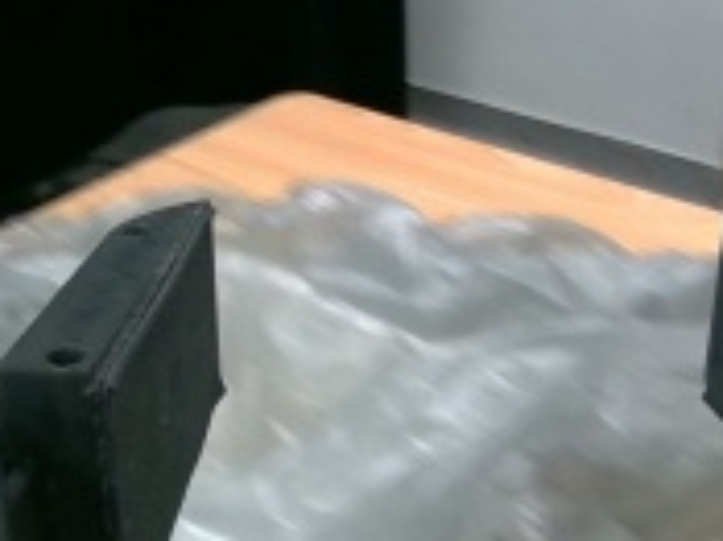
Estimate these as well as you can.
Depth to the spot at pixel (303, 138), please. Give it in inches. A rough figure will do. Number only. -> 25
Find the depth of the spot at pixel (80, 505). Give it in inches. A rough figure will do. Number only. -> 3
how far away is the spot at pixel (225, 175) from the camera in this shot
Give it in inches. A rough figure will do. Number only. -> 23
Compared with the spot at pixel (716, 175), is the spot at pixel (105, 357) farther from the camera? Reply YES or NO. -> NO
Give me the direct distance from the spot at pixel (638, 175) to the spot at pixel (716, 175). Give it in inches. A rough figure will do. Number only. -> 6
